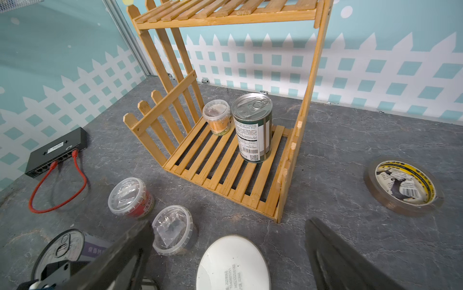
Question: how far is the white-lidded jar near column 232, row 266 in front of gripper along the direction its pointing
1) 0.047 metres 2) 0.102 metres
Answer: 1

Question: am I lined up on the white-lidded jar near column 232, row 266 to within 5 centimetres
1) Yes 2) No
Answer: 2

